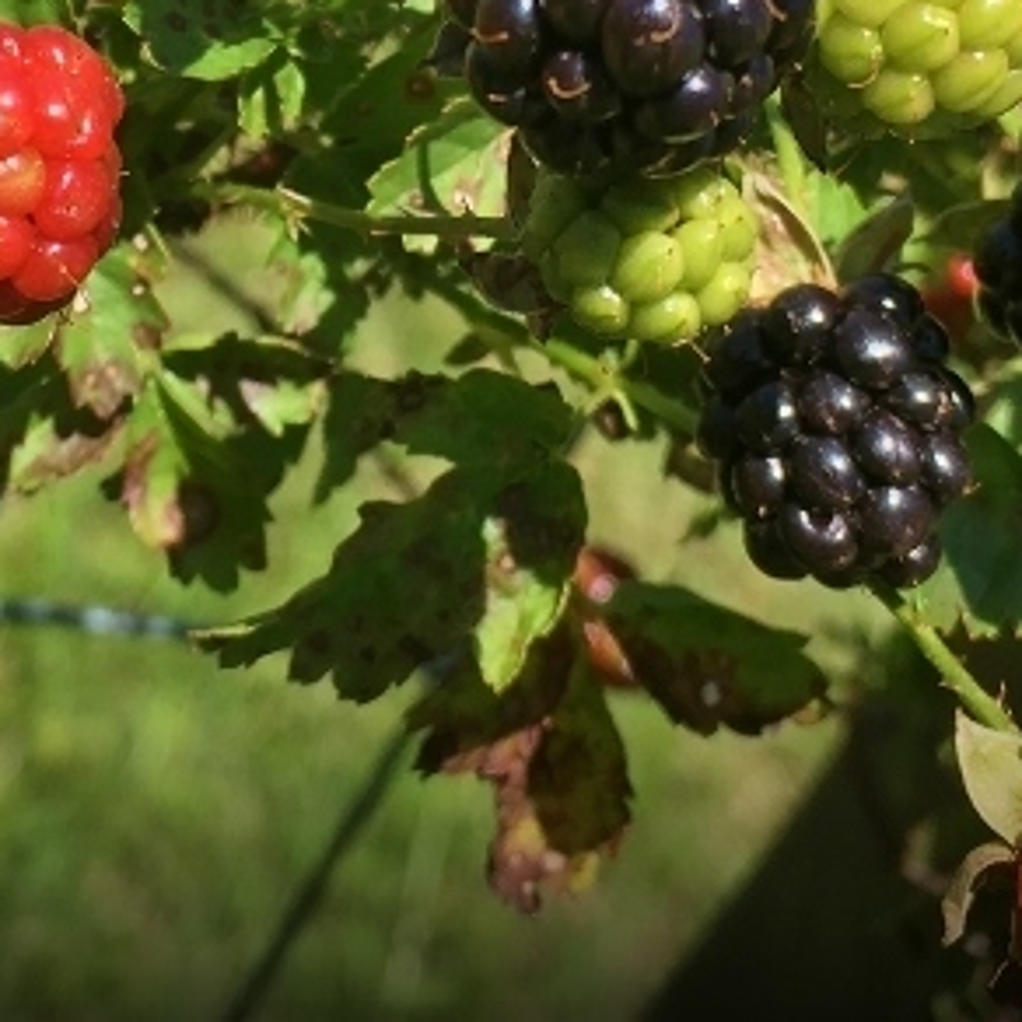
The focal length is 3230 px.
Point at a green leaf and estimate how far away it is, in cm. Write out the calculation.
Location: (432, 582)
Endpoints: (225, 663), (586, 509)
Size in the image = √((586 − 225)² + (663 − 509)²) = 392 px
Physical size ≈ 2.6 cm
Distance = focal length × physical size / size in the image = 3230 × 2.6 / 392 = 21.4 cm
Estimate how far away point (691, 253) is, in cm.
17.1
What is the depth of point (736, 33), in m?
0.16
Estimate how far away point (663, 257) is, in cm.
17.0
